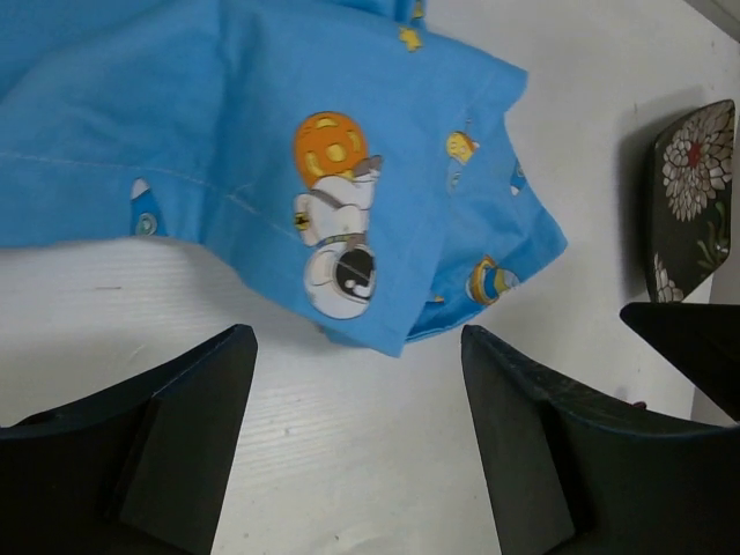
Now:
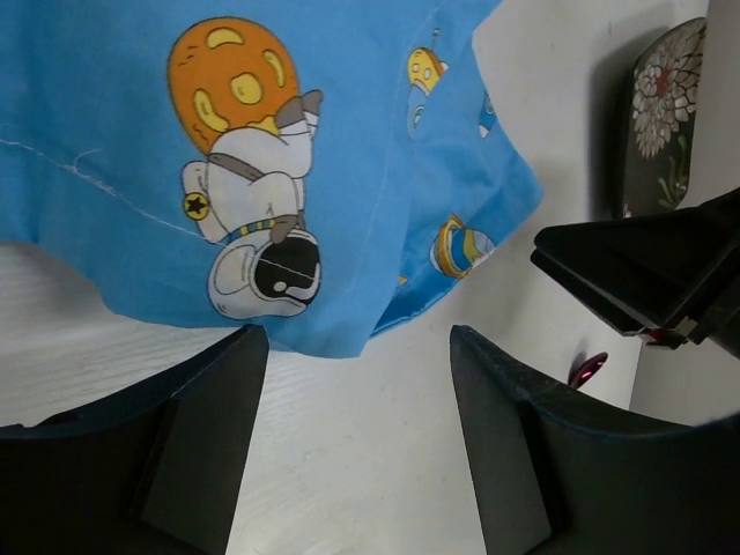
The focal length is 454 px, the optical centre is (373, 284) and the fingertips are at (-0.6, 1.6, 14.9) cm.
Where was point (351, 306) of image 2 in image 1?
[394, 306]
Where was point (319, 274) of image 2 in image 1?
[374, 278]
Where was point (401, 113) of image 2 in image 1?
[441, 177]
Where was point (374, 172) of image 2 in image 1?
[415, 214]
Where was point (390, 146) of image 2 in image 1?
[429, 197]
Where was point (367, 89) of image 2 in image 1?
[411, 156]
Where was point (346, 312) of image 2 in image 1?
[389, 310]
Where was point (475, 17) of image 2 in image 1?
[498, 107]
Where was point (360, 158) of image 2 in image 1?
[404, 202]
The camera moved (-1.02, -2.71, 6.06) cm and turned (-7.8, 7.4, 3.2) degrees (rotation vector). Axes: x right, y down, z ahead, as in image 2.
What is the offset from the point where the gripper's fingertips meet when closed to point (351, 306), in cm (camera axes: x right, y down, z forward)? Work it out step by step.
Match in image 1: (394, 306)
Lens distortion: small
Without the rotation = (394, 306) rotated by (7.8, -7.4, -3.2) degrees = (335, 244)
Parallax in y = 244 − 306 = -62 px
Pixels from centre = 244 − 284 = -40 px
Depth = (focal length × move down − pixels from centre × move ahead) ÷ parallax = (454 × (-2.71) − (-40) × 6.06) ÷ (-62) = (-1230.34 − (-242.4)) ÷ (-62) = -987.94 ÷ (-62) = 15.9 cm
Right of the camera = (x − centre x) × depth ÷ focal length = (351 − 373) × 15.9 ÷ 454 = -0.8 cm
Down from the camera = (y − centre y) × depth ÷ focal length = (306 − 284) × 15.9 ÷ 454 = 0.8 cm
From the fingertips = (right, down, depth) − fingertips = (-0.8, 0.8, 15.9) − (-0.6, 1.6, 14.9) = (-0.2, -0.8, 1.0) cm
Between the fingers? maybe
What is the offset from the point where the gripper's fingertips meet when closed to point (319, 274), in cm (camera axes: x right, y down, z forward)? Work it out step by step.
Match in image 1: (374, 278)
Lens distortion: small
Without the rotation = (374, 278) rotated by (7.8, -7.4, -3.2) degrees = (313, 217)
Parallax in y = 217 − 274 = -57 px
Pixels from centre = 217 − 284 = -67 px
Depth = (focal length × move down − pixels from centre × move ahead) ÷ parallax = (454 × (-2.71) − (-67) × 6.06) ÷ (-57) = (-1230.34 − (-406.02)) ÷ (-57) = -824.32 ÷ (-57) = 14.5 cm
Right of the camera = (x − centre x) × depth ÷ focal length = (319 − 373) × 14.5 ÷ 454 = -1.7 cm
Down from the camera = (y − centre y) × depth ÷ focal length = (274 − 284) × 14.5 ÷ 454 = -0.3 cm
From the fingertips = (right, down, depth) − fingertips = (-1.7, -0.3, 14.5) − (-0.6, 1.6, 14.9) = (-1.1, -1.9, -0.4) cm
Between the fingers? maybe
